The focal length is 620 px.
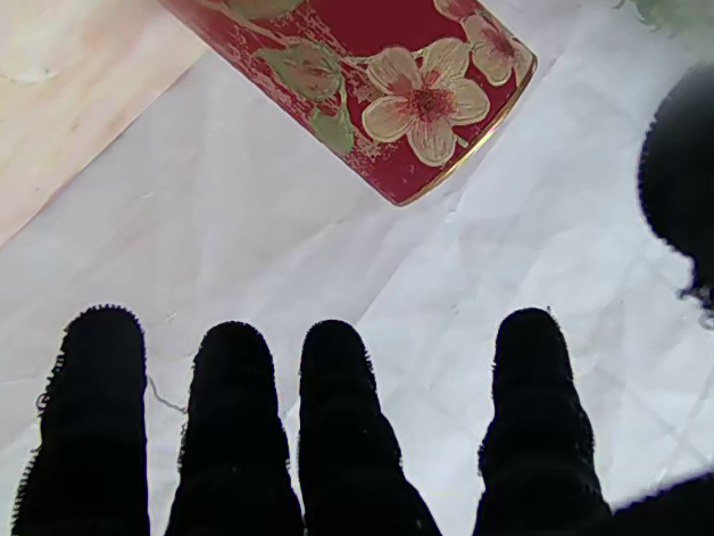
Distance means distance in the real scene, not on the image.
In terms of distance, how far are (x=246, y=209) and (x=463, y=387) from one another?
0.23m

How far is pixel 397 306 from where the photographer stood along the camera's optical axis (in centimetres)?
52.2

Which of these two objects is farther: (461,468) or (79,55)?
(461,468)

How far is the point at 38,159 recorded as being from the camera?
360 mm

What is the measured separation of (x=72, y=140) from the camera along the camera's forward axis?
15.08 inches

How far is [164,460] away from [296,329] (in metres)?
0.13

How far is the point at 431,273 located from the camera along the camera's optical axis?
0.54m

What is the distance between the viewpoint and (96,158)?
1.544 ft

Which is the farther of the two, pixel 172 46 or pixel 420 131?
pixel 172 46

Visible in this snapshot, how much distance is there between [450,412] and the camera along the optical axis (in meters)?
0.51

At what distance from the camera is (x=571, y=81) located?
2.168 feet

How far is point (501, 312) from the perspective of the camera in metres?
0.55

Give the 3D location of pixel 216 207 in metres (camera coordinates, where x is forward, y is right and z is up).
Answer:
(0.495, -0.113, 0.049)

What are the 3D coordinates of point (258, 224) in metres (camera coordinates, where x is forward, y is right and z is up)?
(0.503, -0.080, 0.036)

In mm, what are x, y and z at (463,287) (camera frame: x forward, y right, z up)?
(546, 91, -15)

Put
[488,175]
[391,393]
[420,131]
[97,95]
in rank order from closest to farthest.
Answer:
[420,131], [97,95], [391,393], [488,175]

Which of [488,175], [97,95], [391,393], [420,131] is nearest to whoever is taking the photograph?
[420,131]

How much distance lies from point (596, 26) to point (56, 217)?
0.60 meters

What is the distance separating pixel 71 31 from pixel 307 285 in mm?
276

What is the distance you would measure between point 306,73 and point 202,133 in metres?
0.27

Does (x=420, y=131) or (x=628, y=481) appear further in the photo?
(x=628, y=481)

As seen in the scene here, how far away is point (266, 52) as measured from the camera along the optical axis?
25.8cm

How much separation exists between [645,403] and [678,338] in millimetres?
80
